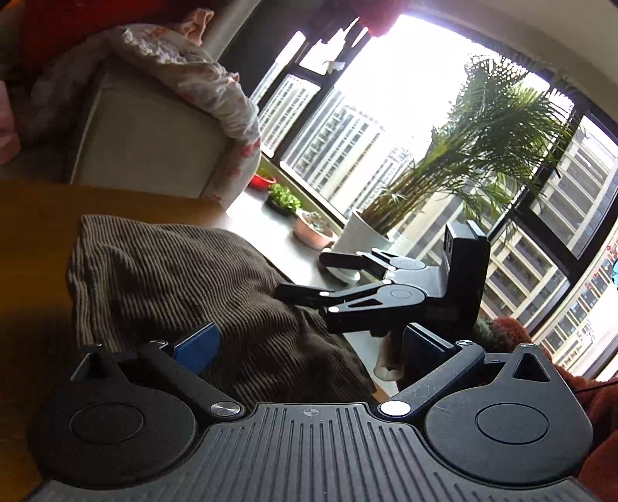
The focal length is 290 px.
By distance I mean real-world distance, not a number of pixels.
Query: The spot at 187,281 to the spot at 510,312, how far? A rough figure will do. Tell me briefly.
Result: Somewhere around 2213 mm.
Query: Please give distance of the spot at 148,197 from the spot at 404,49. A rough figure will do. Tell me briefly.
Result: Just about 2631 mm.
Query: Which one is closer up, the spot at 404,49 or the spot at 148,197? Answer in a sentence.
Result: I'd say the spot at 148,197.
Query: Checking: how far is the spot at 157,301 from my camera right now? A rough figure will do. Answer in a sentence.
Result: I'd estimate 155 mm.
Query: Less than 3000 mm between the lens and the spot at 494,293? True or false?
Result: True.
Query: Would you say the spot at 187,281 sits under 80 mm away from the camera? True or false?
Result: False.
